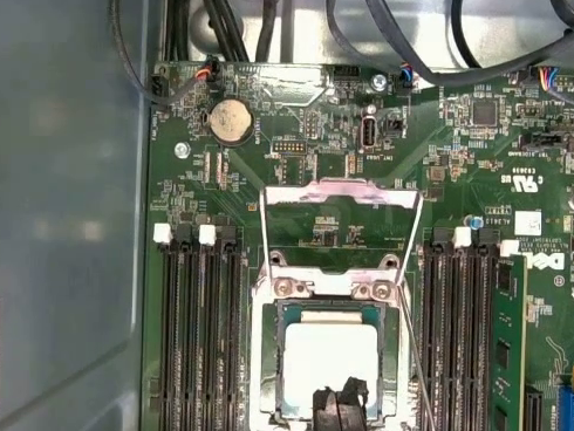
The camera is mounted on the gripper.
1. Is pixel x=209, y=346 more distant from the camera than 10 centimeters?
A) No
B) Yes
B
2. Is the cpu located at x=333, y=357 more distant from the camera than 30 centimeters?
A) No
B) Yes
A
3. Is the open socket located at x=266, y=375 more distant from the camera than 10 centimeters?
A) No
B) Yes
B
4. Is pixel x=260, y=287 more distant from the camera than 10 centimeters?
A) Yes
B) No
A
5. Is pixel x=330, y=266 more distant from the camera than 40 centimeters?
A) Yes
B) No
B
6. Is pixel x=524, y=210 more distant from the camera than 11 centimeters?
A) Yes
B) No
A
